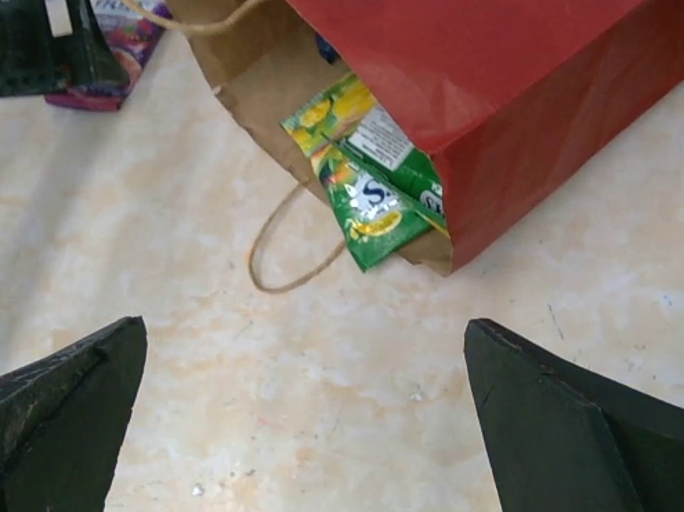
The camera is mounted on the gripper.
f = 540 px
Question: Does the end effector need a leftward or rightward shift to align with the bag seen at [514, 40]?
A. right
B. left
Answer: A

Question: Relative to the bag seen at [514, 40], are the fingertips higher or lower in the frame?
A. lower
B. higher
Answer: A

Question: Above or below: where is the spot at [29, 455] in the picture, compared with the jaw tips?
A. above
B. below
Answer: B

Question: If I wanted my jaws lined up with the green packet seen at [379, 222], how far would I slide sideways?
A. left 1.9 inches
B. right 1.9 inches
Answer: B

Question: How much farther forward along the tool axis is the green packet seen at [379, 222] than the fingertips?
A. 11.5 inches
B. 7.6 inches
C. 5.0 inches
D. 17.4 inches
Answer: B

